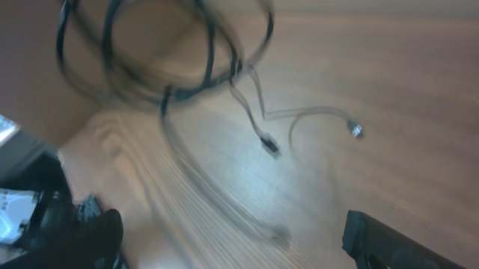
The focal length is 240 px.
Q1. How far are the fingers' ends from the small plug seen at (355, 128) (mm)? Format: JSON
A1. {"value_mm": 384}

